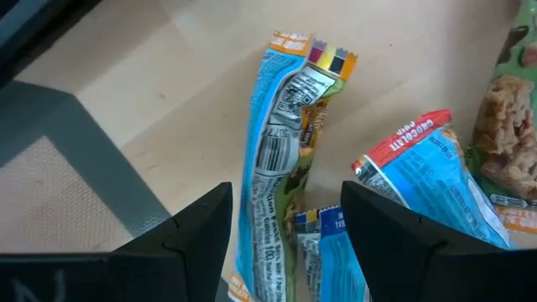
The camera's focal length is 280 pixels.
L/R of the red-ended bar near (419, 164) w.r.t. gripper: right
